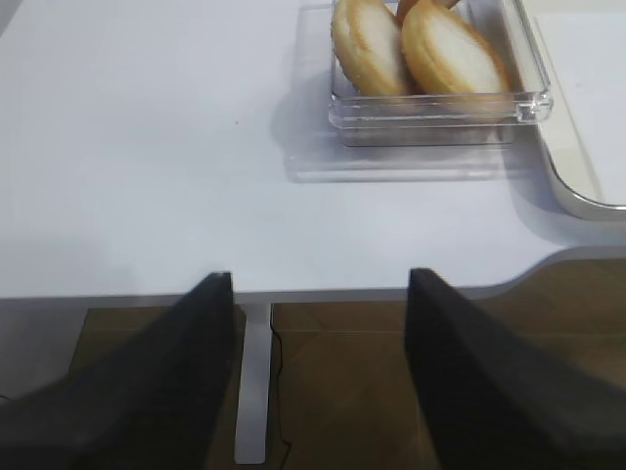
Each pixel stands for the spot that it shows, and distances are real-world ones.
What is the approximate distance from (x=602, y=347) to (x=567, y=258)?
0.922 m

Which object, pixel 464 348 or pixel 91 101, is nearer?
pixel 464 348

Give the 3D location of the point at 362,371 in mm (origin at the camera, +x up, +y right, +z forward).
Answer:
(-343, 105, 1041)

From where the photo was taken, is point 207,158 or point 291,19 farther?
point 291,19

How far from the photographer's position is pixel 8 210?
33.5 centimetres

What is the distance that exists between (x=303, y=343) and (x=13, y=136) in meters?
0.822

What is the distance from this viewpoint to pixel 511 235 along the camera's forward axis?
30.0 centimetres

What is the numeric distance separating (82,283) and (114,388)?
0.262 m

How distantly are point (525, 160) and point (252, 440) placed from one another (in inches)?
33.08

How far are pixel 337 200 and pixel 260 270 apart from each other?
0.071 metres

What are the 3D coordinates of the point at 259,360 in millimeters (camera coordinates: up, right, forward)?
(-312, -115, 1014)

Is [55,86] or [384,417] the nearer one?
[55,86]

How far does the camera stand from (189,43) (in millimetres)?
426

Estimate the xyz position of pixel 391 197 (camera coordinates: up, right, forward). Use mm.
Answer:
(10, 52, 322)

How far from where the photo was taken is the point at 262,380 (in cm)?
99.9

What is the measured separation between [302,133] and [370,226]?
0.096 meters

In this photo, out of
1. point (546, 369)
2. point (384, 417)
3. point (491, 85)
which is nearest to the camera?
point (546, 369)

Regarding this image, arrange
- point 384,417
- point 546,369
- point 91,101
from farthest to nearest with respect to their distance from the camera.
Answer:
point 384,417 → point 91,101 → point 546,369

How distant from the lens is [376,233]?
307 mm

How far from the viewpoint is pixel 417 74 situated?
12.13 inches

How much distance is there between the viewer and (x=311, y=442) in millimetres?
977

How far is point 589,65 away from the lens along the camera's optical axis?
1.207ft

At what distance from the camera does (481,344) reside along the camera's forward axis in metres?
0.081
